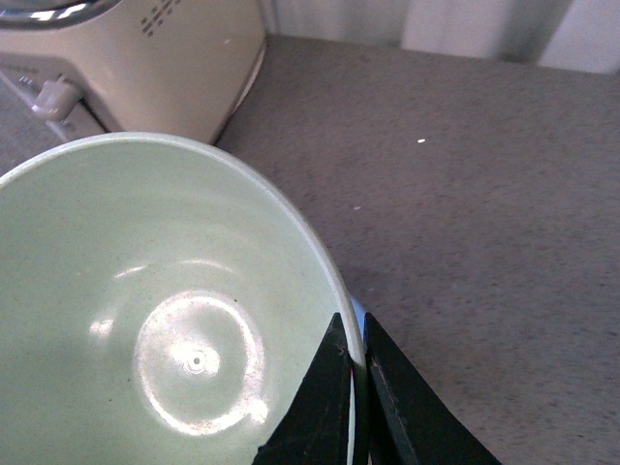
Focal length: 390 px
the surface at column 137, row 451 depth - 5 inches
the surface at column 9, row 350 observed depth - 5 inches
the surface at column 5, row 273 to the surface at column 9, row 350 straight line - 1 inch
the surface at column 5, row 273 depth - 5 inches
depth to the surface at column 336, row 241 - 13 inches
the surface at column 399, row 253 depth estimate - 13 inches
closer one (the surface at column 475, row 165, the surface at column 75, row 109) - the surface at column 75, row 109
